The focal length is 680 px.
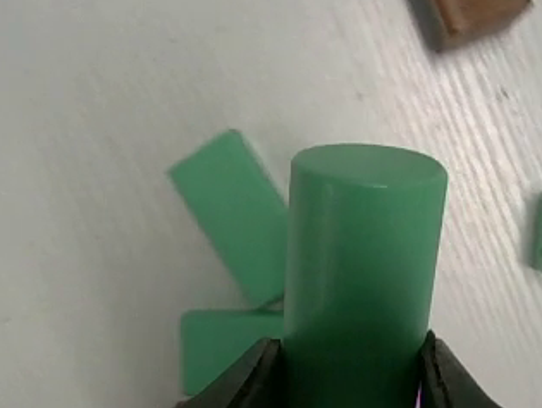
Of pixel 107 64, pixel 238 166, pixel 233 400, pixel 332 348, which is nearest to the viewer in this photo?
pixel 233 400

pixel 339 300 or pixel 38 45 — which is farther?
pixel 38 45

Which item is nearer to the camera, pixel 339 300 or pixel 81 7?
pixel 339 300

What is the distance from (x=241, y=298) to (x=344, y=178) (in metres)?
0.15

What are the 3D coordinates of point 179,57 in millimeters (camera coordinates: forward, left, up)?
(263, 32, 53)

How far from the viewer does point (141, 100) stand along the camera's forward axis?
265 millimetres

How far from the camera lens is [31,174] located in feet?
0.89

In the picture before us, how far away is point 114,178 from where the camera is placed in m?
0.27

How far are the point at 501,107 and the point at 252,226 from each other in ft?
0.34

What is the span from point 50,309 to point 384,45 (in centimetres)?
16.0

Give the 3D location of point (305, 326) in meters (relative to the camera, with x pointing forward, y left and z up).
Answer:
(0.128, -0.007, -0.023)

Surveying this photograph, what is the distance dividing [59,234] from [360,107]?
0.403 ft

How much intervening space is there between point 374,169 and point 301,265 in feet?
0.07

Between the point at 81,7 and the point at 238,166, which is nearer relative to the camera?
the point at 238,166

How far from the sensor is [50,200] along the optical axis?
0.27 metres

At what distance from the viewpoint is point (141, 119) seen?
10.42 inches

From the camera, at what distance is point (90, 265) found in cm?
26.8

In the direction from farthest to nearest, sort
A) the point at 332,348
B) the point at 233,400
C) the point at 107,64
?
the point at 107,64
the point at 332,348
the point at 233,400

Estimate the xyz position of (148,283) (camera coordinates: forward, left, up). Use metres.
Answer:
(0.265, 0.046, -0.031)

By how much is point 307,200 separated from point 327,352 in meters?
0.03

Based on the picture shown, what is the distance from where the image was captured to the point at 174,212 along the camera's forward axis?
0.26 metres

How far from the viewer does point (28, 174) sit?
0.27m

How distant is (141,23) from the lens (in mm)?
264
